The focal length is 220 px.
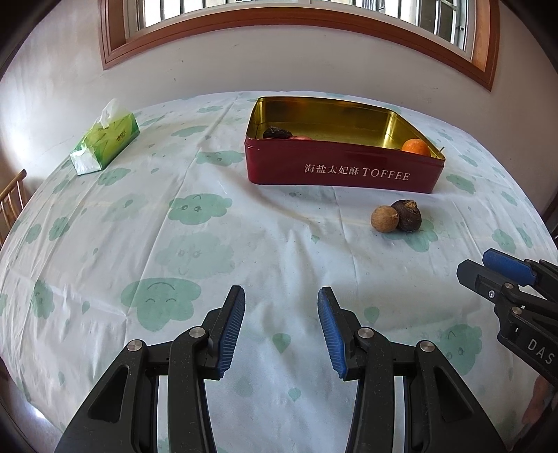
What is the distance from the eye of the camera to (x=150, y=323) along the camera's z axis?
12.5 centimetres

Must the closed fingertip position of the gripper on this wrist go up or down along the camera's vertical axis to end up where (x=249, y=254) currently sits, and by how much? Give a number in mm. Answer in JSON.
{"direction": "up", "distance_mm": 21}

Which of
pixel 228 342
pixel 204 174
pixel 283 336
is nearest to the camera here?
pixel 228 342

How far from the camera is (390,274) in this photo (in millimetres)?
153

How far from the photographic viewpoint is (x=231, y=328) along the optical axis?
0.09 metres

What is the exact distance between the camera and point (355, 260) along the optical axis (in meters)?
0.16

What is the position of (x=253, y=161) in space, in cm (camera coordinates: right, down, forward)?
(-2.7, -7.4, 20.1)

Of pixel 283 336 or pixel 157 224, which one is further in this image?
pixel 157 224

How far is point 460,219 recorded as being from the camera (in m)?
0.20

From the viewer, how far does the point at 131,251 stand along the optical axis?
0.538 ft

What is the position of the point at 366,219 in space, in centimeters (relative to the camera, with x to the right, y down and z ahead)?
(8.1, -1.5, 19.0)

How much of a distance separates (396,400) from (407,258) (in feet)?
0.38

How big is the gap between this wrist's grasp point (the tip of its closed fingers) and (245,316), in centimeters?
3.0

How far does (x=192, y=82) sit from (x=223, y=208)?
26.06 inches

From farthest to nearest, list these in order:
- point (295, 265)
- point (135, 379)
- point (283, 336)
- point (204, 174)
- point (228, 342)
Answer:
point (204, 174) > point (295, 265) > point (283, 336) > point (228, 342) > point (135, 379)

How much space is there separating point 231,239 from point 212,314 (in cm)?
9.0

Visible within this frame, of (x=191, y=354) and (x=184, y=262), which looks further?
(x=184, y=262)

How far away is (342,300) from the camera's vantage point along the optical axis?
0.460 feet

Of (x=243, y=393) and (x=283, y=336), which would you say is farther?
(x=283, y=336)

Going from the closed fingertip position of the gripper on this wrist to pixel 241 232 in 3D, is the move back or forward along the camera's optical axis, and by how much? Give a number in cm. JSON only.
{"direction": "forward", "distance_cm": 4.9}

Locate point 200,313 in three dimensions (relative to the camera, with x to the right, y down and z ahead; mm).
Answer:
(-55, 53, 133)

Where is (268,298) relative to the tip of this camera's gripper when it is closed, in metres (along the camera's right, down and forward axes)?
(-0.008, 0.008, 0.012)

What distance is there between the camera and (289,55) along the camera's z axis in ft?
1.61

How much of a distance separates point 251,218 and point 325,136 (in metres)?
0.20

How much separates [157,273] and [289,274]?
10.6 cm

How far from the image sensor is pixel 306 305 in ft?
0.46

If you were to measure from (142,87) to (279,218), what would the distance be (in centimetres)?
82.7
